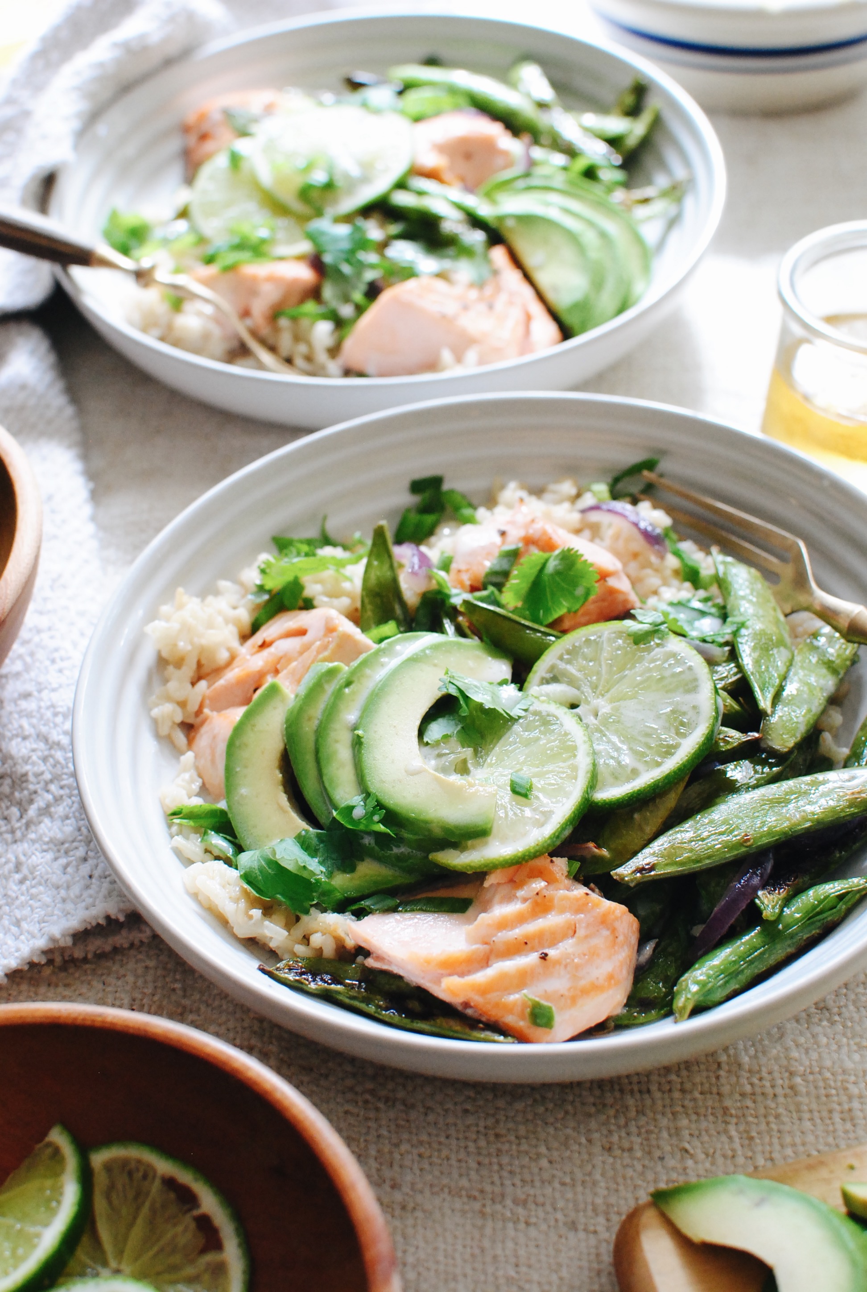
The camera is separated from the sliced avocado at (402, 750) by 380 millimetres.
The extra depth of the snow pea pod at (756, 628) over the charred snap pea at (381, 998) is 61 millimetres.
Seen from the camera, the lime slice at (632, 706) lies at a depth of 393 millimetres.
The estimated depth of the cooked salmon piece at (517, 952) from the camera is 354 millimetres.
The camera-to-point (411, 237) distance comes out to 593 millimetres.
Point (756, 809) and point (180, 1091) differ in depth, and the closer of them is point (180, 1091).
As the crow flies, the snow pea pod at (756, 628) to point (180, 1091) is 204 millimetres.
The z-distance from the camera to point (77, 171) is 614 millimetres.
